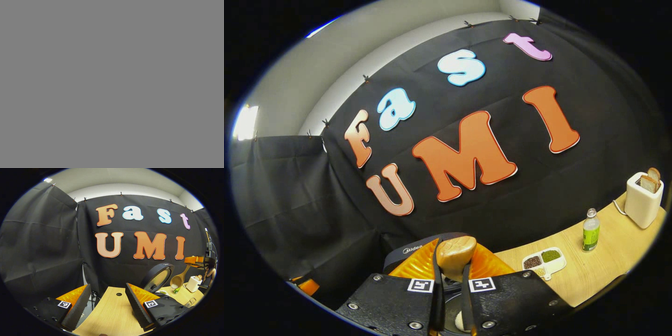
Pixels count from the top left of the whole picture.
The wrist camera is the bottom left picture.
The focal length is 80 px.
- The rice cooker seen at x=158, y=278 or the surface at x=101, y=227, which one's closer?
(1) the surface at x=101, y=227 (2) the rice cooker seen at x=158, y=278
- (2)
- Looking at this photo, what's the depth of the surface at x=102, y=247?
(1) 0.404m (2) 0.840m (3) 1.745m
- (2)
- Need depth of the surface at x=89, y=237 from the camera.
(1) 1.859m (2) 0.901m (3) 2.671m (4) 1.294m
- (2)
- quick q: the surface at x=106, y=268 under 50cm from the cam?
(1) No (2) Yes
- (1)
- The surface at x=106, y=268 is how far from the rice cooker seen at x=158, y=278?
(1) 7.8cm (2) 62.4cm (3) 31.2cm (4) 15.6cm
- (2)
